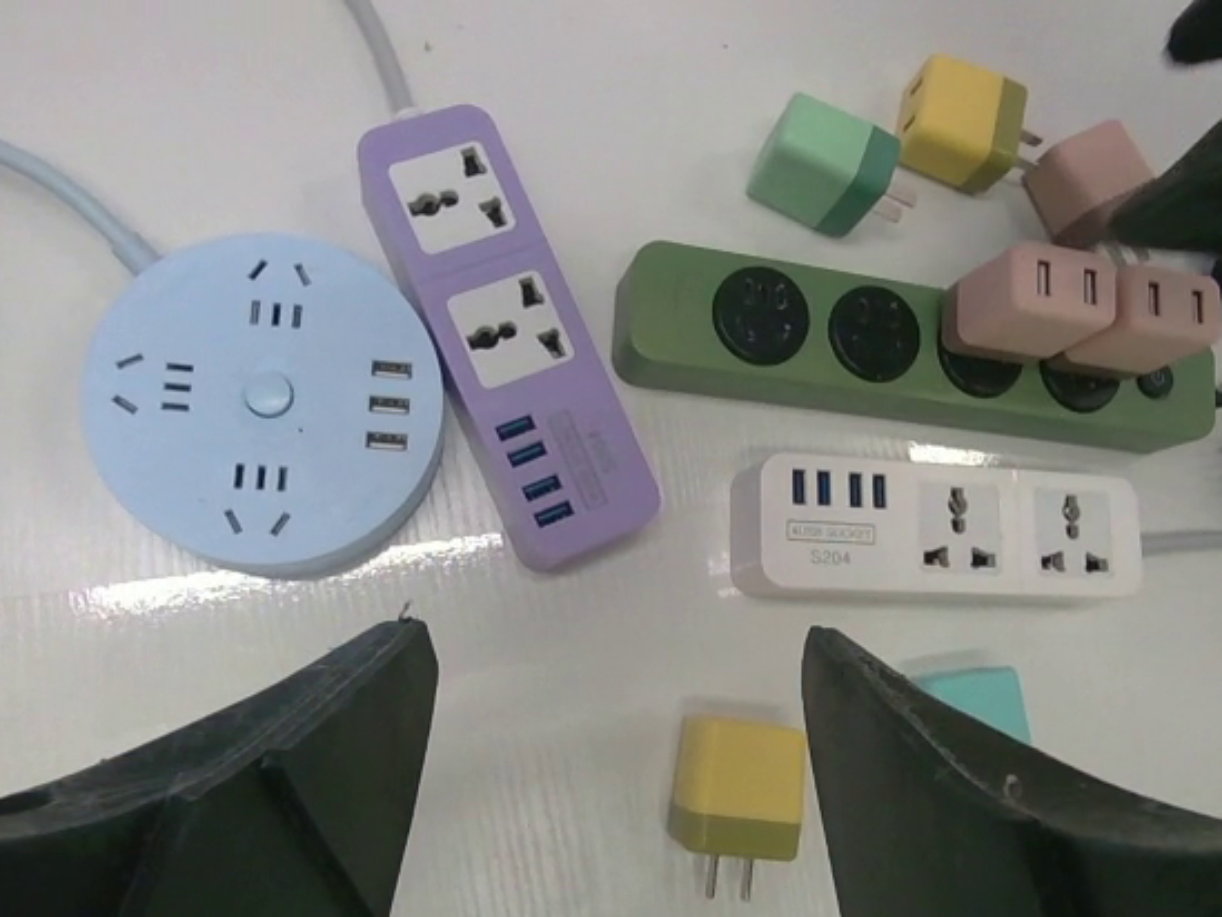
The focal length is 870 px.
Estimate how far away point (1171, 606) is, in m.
0.372
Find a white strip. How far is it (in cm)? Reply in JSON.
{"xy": [933, 526], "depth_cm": 31.7}
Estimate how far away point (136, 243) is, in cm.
28.4
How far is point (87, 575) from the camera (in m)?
0.278
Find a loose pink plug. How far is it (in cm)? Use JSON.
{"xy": [1089, 179], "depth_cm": 35.9}
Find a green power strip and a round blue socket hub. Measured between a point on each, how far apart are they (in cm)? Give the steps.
Green power strip: at (809, 334), depth ≈ 31.8 cm
Round blue socket hub: at (265, 415), depth ≈ 27.0 cm
Difference across the image ≈ 18.2 cm
Depth difference = 31.8 - 27.0 = 4.8 cm
Total distance = √(difference across the image² + depth difference²) = √(18.2² + 4.8²) = 18.8 cm
